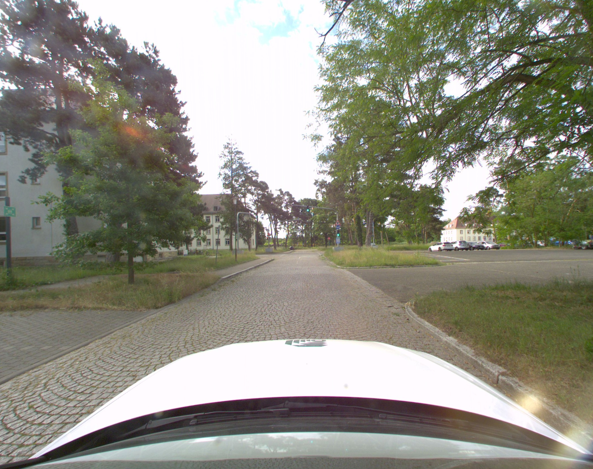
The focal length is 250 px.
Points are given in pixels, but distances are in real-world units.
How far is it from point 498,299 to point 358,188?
4.86 metres

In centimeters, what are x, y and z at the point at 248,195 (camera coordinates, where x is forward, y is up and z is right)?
(5092, 768, -956)

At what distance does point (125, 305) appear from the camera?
7.13 metres

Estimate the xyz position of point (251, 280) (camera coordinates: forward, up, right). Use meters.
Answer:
(11.33, -2.07, -2.03)

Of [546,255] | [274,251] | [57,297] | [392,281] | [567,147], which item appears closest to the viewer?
[567,147]

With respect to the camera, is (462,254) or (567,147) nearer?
(567,147)

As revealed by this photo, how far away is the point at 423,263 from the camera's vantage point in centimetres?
1618

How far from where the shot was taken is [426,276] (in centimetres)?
1059

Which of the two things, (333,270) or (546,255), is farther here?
(546,255)

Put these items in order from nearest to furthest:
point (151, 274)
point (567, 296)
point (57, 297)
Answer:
point (567, 296)
point (57, 297)
point (151, 274)

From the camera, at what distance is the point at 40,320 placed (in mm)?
5878

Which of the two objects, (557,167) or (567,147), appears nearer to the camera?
(567,147)

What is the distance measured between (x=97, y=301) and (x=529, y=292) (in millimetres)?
11458

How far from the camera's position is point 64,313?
255 inches

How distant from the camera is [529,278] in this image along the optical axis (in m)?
9.49

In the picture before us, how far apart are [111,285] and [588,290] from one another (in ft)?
49.4

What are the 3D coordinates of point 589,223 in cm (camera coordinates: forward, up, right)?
(228, 10, 274)

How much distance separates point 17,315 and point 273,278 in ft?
26.2

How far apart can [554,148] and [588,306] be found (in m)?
3.79

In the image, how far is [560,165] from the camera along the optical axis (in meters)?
7.56

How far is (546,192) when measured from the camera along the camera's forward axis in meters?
29.8

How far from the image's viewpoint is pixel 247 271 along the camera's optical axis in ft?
52.9

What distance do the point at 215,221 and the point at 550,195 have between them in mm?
72916
